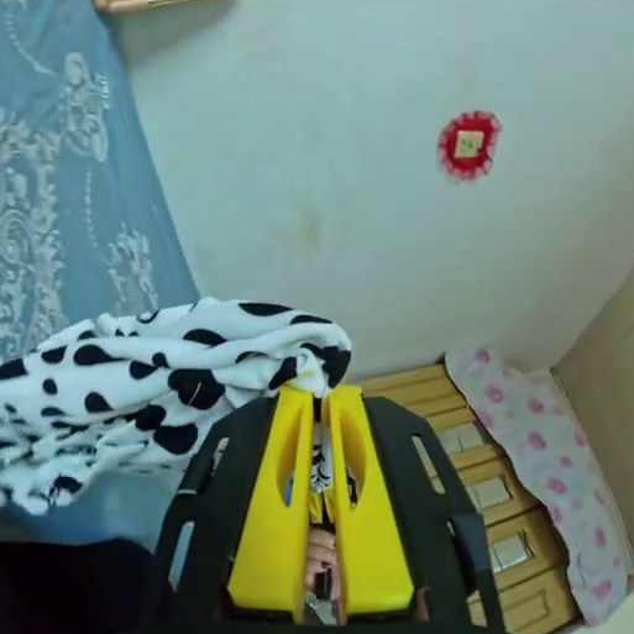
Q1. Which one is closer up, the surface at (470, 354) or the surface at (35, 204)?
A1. surface at (35, 204)

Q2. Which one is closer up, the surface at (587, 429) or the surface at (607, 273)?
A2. surface at (607, 273)

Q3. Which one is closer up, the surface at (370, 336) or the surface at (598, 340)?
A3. surface at (370, 336)

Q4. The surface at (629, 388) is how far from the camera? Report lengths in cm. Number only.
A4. 216

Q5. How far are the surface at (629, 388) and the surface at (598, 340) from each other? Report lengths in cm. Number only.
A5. 54

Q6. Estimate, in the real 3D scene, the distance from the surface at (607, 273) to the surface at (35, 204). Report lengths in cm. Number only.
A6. 313

